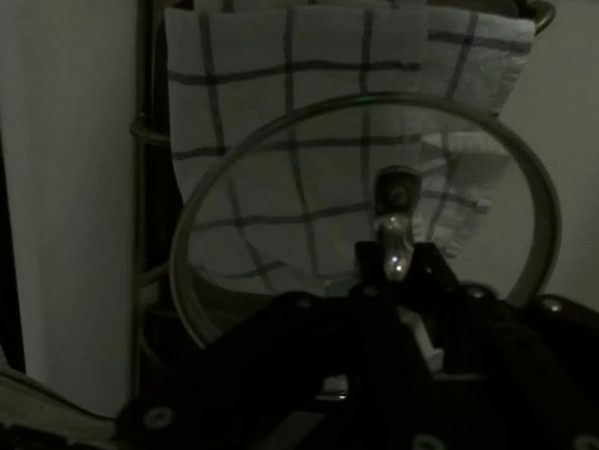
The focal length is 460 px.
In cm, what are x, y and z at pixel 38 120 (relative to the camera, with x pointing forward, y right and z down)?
(26.7, -14.9, -6.0)

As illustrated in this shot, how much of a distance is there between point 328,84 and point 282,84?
21 mm

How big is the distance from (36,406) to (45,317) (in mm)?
111

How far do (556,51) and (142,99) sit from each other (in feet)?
0.83

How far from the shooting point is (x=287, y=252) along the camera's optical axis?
25.1 centimetres

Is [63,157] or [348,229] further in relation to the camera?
[63,157]

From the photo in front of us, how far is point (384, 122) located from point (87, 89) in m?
0.17

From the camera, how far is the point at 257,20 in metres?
0.19

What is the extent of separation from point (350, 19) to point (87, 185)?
0.19 metres

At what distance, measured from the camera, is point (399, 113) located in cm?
22.1

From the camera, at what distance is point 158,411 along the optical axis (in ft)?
0.27

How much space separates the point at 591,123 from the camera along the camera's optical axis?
303mm

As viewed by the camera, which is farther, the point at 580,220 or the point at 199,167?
the point at 580,220

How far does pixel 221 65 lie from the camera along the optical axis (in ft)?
0.65

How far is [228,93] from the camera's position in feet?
0.68

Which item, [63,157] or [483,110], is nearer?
[483,110]

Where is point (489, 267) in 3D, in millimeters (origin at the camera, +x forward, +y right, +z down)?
(347, 146, 33)

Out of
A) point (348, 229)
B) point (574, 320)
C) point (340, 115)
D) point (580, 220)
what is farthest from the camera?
point (580, 220)

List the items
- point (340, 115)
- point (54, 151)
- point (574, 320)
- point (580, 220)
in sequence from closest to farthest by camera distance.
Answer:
point (574, 320), point (340, 115), point (54, 151), point (580, 220)

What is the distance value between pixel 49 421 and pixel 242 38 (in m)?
0.21

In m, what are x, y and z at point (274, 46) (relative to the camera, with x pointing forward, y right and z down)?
(0.199, -0.011, -0.077)

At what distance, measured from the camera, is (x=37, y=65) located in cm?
25.3

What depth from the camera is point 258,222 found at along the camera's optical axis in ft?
0.79
